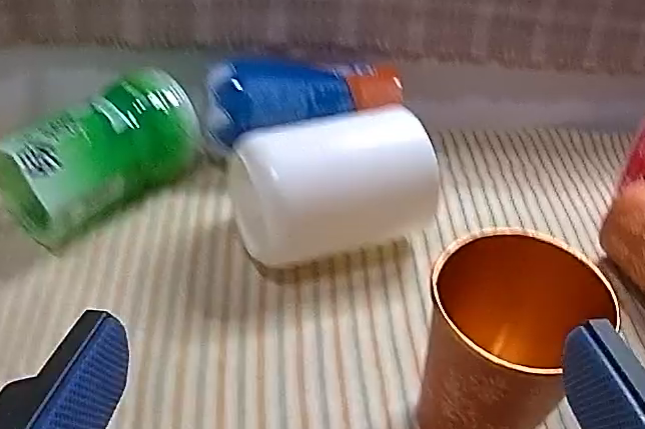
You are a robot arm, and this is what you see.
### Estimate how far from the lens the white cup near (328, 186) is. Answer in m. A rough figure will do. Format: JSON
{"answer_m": 0.30}

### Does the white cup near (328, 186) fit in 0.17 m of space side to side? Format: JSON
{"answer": true}

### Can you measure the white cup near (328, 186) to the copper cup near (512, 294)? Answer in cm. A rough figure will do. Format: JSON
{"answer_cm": 10}

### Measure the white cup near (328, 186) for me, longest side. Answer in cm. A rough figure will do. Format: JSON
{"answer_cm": 11}

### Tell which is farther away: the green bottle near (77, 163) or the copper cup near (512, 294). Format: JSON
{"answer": "green bottle"}

